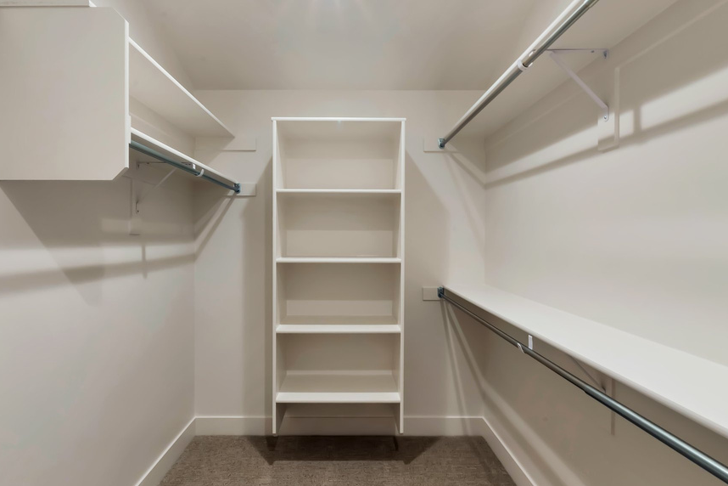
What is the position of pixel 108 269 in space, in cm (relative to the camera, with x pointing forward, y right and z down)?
(149, -106, 11)

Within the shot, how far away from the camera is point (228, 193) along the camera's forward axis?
7.75 ft

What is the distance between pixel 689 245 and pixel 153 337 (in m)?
2.18

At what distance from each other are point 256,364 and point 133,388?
819 mm

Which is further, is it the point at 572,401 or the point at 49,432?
the point at 572,401

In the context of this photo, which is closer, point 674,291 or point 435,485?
point 674,291

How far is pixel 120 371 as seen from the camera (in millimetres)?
1579

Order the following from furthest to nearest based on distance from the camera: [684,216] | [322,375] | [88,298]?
[322,375], [88,298], [684,216]

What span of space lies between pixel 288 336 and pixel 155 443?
86 cm

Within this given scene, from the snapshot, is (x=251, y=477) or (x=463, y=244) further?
(x=463, y=244)

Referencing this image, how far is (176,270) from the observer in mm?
2104

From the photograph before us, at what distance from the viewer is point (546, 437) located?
1.73 metres

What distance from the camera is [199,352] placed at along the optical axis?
2.38m

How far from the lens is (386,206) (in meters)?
2.38

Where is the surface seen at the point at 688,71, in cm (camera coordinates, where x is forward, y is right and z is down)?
(103, 88, -47)

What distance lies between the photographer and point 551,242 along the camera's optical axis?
65.8 inches

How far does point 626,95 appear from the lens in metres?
1.25

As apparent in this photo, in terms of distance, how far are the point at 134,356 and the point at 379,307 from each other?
1.37 metres

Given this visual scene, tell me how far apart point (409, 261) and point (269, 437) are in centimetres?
145

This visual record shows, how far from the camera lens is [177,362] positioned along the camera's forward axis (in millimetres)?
2139

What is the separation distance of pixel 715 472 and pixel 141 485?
2108 millimetres

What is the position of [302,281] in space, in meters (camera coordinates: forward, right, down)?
(2.35, -0.40, 0.25)

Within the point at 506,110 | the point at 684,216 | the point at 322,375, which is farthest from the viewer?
the point at 322,375
